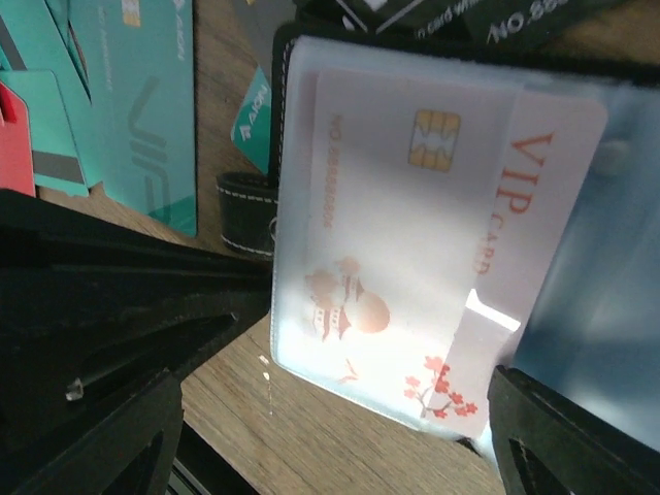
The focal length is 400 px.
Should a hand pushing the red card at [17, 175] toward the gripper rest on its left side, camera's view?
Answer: Yes
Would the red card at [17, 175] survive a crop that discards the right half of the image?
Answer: Yes
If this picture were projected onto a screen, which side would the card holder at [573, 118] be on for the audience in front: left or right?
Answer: Right
